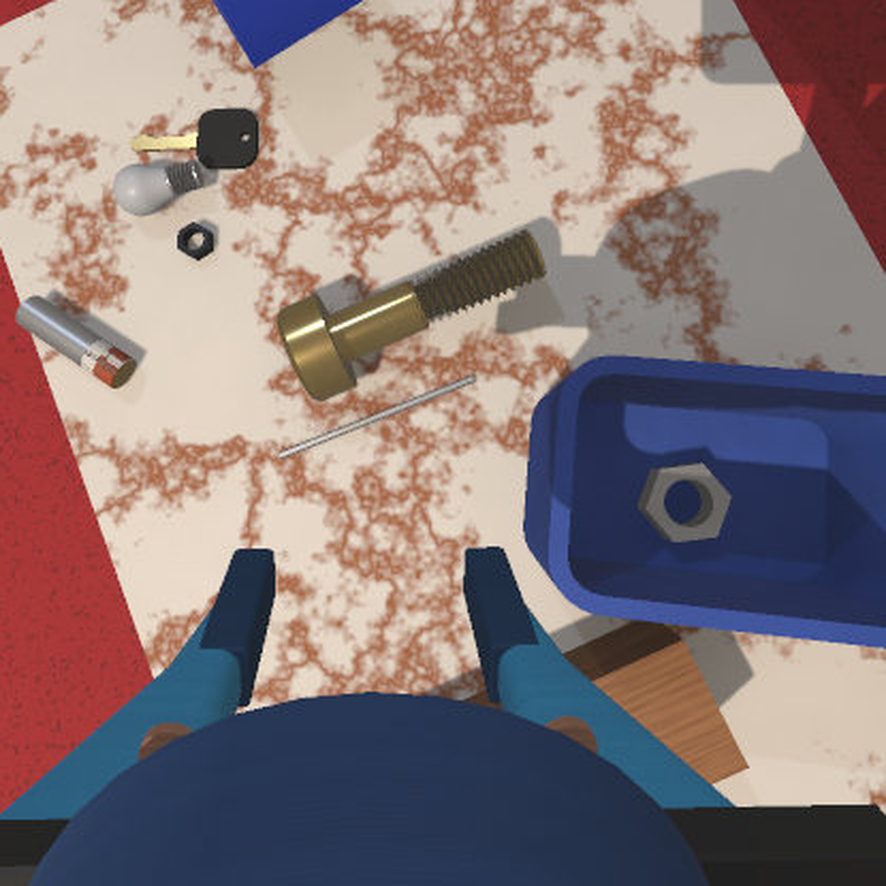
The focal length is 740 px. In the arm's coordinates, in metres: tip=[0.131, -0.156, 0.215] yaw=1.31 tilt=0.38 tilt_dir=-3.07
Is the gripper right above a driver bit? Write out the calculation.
Driver bit: pixel (376, 417)
Spot straight below the gripper: (419, 515)
Offset right in the picture ≈ -0.016 m
Offset up in the picture ≈ 0.037 m
Picture right, in the arm's axes = (cos(yaw), sin(yaw)) = (cos(1.31), sin(1.31)) = (0.258, 0.966)
Picture up, in the arm's axes = (-sin(yaw), cos(yaw)) = (-0.966, 0.258)
Move = offset right × picture right + offset up × picture up = -0.016 × (0.258, 0.966) + 0.037 × (-0.966, 0.258) = (-0.040, -0.006) m
New position = tip + move = (0.131, -0.156) + (-0.040, -0.006) = (0.091, -0.162) m
Length of the move = √((-0.040)² + (-0.006)²) = 0.040 m
Lined up (within 0.02 m)? 0.040 ≥ 0.02, so no
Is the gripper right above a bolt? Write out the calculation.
Bolt: pixel (398, 312)
Spot straight below the gripper: (419, 515)
Offset right in the picture ≈ -0.005 m
Offset up in the picture ≈ 0.073 m
Picture right, in the arm's axes = (cos(yaw), sin(yaw)) = (cos(1.31), sin(1.31)) = (0.258, 0.966)
Picture up, in the arm's axes = (-sin(yaw), cos(yaw)) = (-0.966, 0.258)
Move = offset right × picture right + offset up × picture up = -0.005 × (0.258, 0.966) + 0.073 × (-0.966, 0.258) = (-0.072, 0.014) m
New position = tip + move = (0.131, -0.156) + (-0.072, 0.014) = (0.059, -0.142) m
Length of the move = √((-0.072)² + 0.014²) = 0.073 m
Lined up (within 0.02 m)? 0.073 ≥ 0.02, so no
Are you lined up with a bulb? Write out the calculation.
Bulb: pixel (154, 186)
Spot straight below the gripper: (419, 515)
Offset right in the picture ≈ -0.103 m
Offset up in the picture ≈ 0.129 m
Picture right, in the arm's axes = (cos(yaw), sin(yaw)) = (cos(1.31), sin(1.31)) = (0.258, 0.966)
Picture up, in the arm's axes = (-sin(yaw), cos(yaw)) = (-0.966, 0.258)
Move = offset right × picture right + offset up × picture up = -0.103 × (0.258, 0.966) + 0.129 × (-0.966, 0.258) = (-0.151, -0.066) m
New position = tip + move = (0.131, -0.156) + (-0.151, -0.066) = (-0.020, -0.222) m
Length of the move = √((-0.151)² + (-0.066)²) = 0.165 m
Lined up (within 0.02 m)? 0.165 ≥ 0.02, so no
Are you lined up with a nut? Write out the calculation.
Nut: pixel (707, 502)
Spot straight below the gripper: (419, 515)
Offset right in the picture ≈ 0.104 m
Offset up in the picture ≈ 0.006 m
Picture right, in the arm's axes = (cos(yaw), sin(yaw)) = (cos(1.31), sin(1.31)) = (0.258, 0.966)
Picture up, in the arm's axes = (-sin(yaw), cos(yaw)) = (-0.966, 0.258)
Move = offset right × picture right + offset up × picture up = 0.104 × (0.258, 0.966) + 0.006 × (-0.966, 0.258) = (0.021, 0.102) m
New position = tip + move = (0.131, -0.156) + (0.021, 0.102) = (0.152, -0.054) m
Length of the move = √(0.021² + 0.102²) = 0.104 m
Lined up (within 0.02 m)? 0.104 ≥ 0.02, so no
